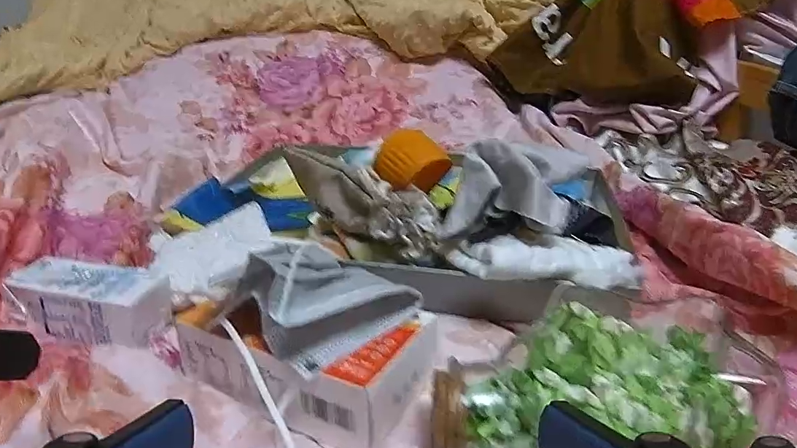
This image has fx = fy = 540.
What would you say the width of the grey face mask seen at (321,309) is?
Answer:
Just about 7.2 cm.
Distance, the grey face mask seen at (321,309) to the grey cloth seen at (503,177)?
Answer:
It's about 16.2 cm.
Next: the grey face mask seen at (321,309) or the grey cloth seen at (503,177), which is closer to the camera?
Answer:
That's the grey face mask.
